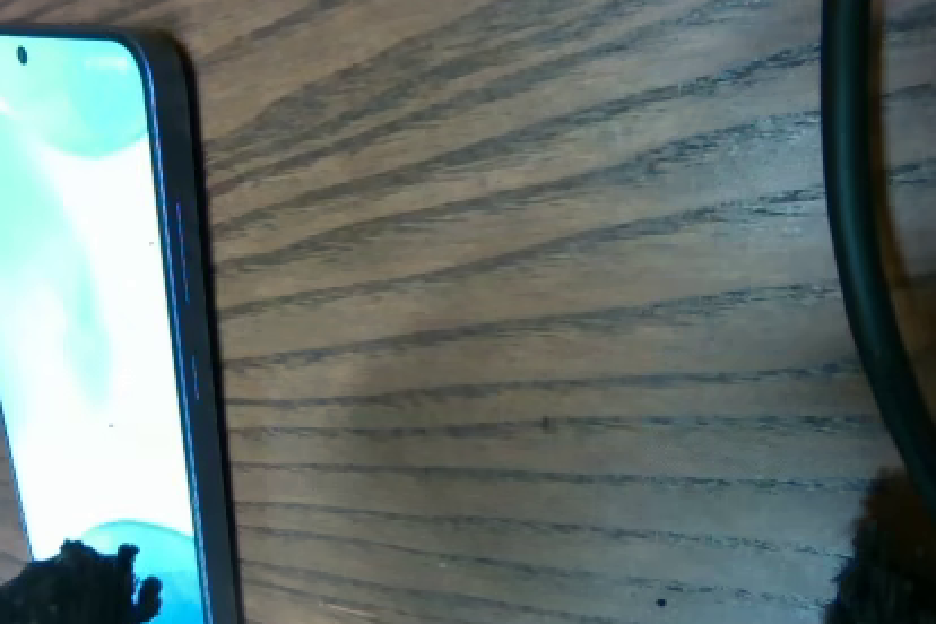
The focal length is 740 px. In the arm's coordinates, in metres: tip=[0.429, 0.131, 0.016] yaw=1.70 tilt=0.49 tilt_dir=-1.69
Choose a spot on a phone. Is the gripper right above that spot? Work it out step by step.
Phone: pixel (62, 105)
Going straight down, the gripper lands at: (564, 495)
Gap right in the image ~ -0.101 m
Gap up in the image ~ 0.059 m
Image right, in the arm's axes = (cos(yaw), sin(yaw)) = (cos(1.70), sin(1.70)) = (-0.129, 0.992)
Image up, in the arm's axes = (-sin(yaw), cos(yaw)) = (-0.992, -0.129)
Move = gap right * image right + gap up * image up = -0.101 * (-0.129, 0.992) + 0.059 * (-0.992, -0.129) = (-0.045, -0.108) m
Goal = tip + move = (0.429, 0.131) + (-0.045, -0.108) = (0.384, 0.023) m
Length of the move = sqrt((-0.045)**2 + (-0.108)**2) = 0.117 m
Lined up (within 0.02 m)? 0.117 >= 0.02, so no
